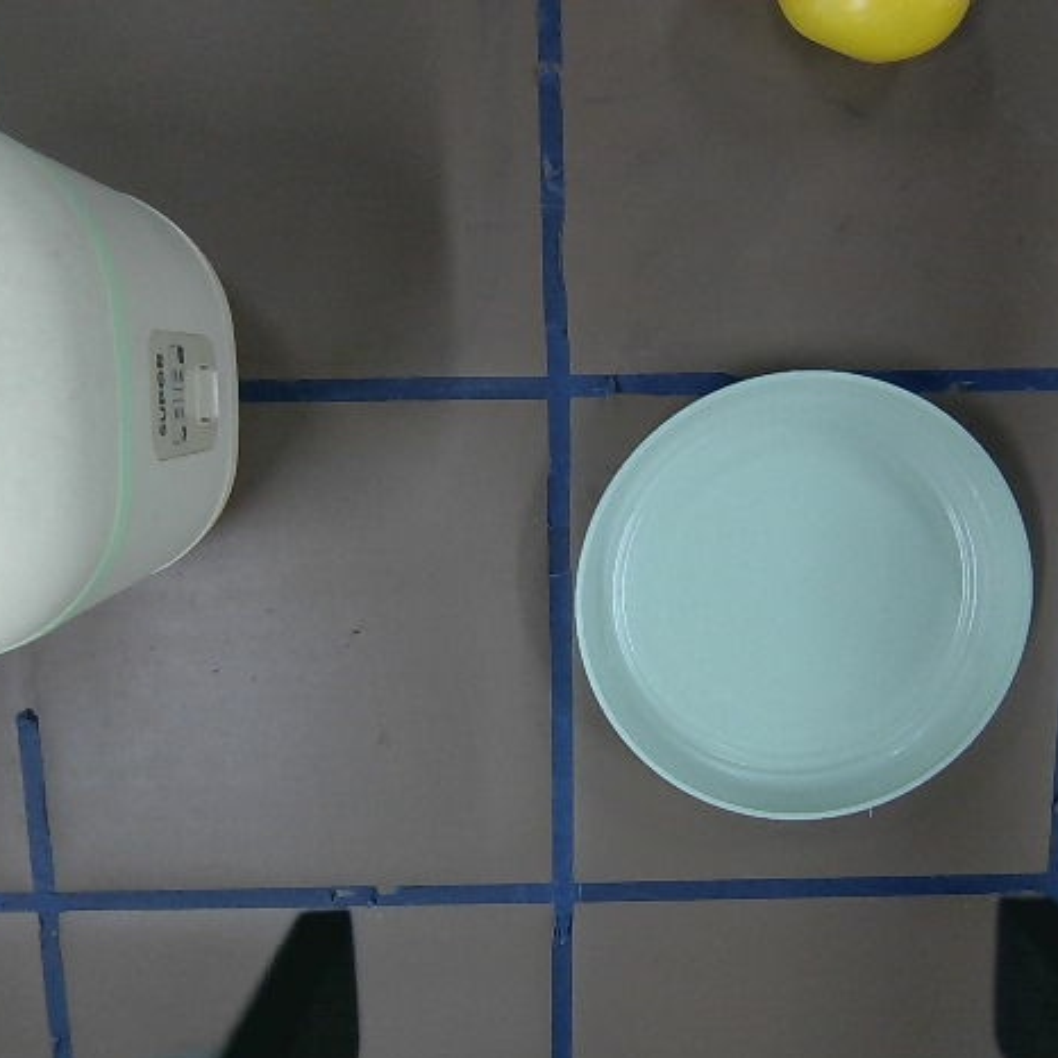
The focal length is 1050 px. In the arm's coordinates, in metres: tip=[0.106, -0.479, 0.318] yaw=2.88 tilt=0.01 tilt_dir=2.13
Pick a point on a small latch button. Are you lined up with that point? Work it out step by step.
Small latch button: at (189, 391)
Going straight down, the gripper lands at: (614, 605)
Offset right in the image ≈ -0.154 m
Offset up in the image ≈ 0.094 m
Image right, in the arm's axes = (cos(yaw), sin(yaw)) = (cos(2.88), sin(2.88)) = (-0.966, 0.259)
Image up, in the arm's axes = (-sin(yaw), cos(yaw)) = (-0.259, -0.966)
Move = offset right × image right + offset up × image up = -0.154 × (-0.966, 0.259) + 0.094 × (-0.259, -0.966) = (0.124, -0.131) m
Goal = tip + move = (0.106, -0.479) + (0.124, -0.131) = (0.230, -0.610) m
Distance to move = √(0.124² + (-0.131)²) = 0.180 m
Lined up (within 0.02 m)? 0.180 ≥ 0.02, so no
